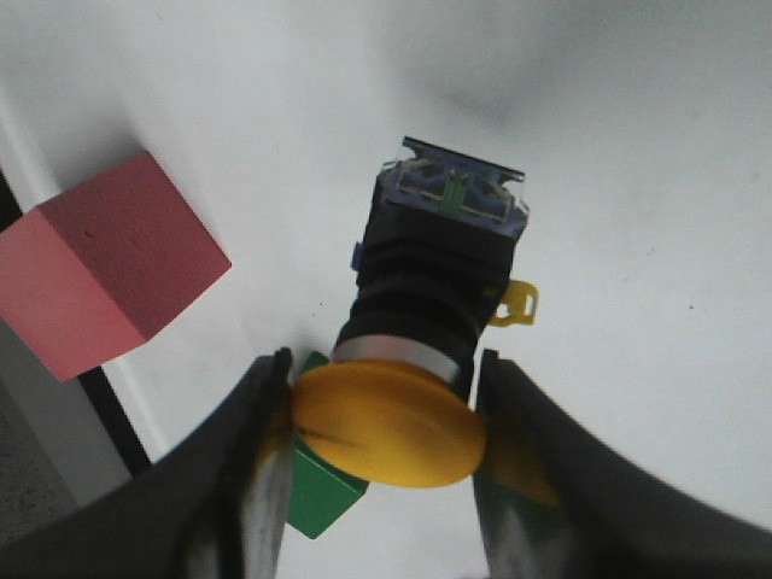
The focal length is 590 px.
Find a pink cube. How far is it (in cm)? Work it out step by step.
Location: (105, 262)
Endpoints: (50, 200), (151, 337)
Size in pixels = √((151 − 50)² + (337 − 200)²) = 170 px
True size ≈ 5.7 cm
Depth = focal length × true size ÷ size in pixels = 590 × 5.7 ÷ 170 = 19.8 cm
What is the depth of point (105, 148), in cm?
25.3
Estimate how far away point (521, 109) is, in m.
0.191
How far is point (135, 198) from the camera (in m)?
0.229
